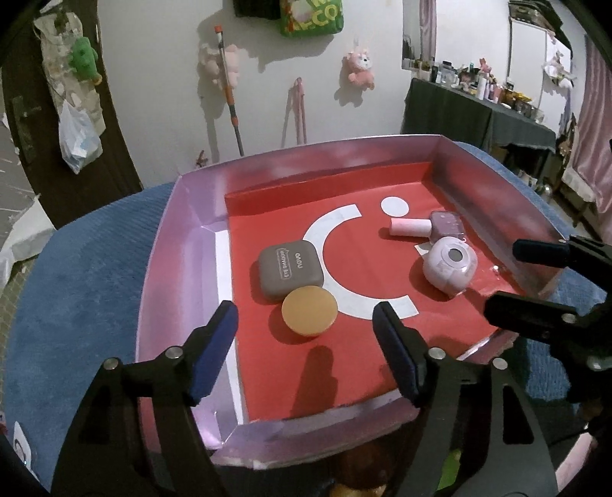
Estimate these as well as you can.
Between the shallow pink tray at (180, 268) and the white wall at (268, 107), the more distant from the lens is the white wall.
For the pink rounded compact at (450, 266) versus the purple nail-polish bottle at (440, 226), closer to the camera is the pink rounded compact.
The distance from the white wall at (268, 107) to the purple nail-polish bottle at (440, 226) is 49.7 in.
Seen from the camera, the grey eye-shadow case at (289, 268) lies at a depth of 7.1 in.
The tan round puff at (309, 312) has a depth from the camera of 6.0 in.
Seen from the camera, the cluttered dark table at (478, 115) lies at a depth of 31.5 in.
Measured from the camera, point (378, 210) is 9.7 in away.
